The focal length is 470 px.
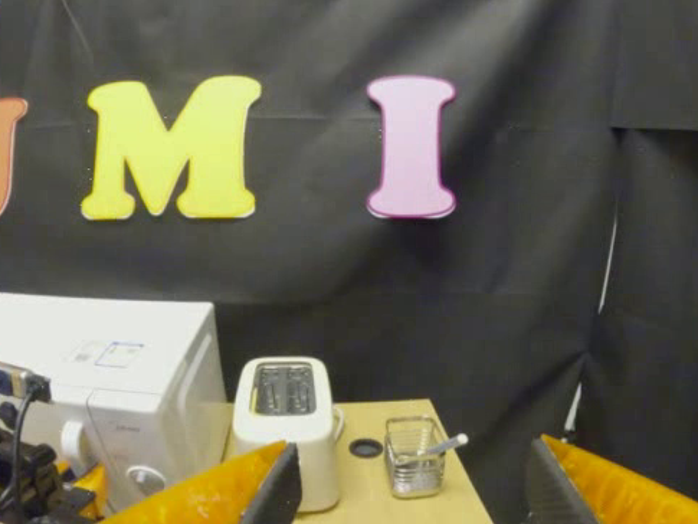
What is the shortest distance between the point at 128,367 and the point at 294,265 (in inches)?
17.52

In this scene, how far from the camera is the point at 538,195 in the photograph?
86.6 centimetres

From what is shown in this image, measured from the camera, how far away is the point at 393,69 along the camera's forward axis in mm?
818

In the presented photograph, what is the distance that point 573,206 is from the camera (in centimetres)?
85.5

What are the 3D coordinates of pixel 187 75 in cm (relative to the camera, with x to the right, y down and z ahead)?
(-32.7, -41.3, 79.3)

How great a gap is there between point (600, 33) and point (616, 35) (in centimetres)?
3.7

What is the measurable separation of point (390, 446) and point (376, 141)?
0.607 metres

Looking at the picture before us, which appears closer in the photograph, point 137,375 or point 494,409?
point 137,375

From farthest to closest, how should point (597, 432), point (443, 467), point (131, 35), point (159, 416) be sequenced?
1. point (597, 432)
2. point (131, 35)
3. point (443, 467)
4. point (159, 416)

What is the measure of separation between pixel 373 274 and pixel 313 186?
0.225 metres

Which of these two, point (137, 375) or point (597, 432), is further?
point (597, 432)

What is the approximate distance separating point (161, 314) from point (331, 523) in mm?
413

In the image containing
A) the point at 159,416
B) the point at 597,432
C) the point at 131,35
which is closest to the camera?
the point at 159,416

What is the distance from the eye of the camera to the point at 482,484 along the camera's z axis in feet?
3.451

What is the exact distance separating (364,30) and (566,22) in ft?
1.432

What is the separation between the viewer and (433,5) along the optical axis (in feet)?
2.568

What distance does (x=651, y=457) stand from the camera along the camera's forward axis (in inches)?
26.36

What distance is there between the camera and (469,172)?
858mm

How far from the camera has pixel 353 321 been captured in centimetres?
90.2

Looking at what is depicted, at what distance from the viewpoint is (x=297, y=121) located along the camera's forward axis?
0.835 m

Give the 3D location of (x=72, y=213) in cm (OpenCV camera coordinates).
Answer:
(-56.4, -11.2, 80.0)

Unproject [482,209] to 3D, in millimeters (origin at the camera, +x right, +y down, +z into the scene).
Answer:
(266, -121, 877)

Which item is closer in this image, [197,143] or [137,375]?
[137,375]
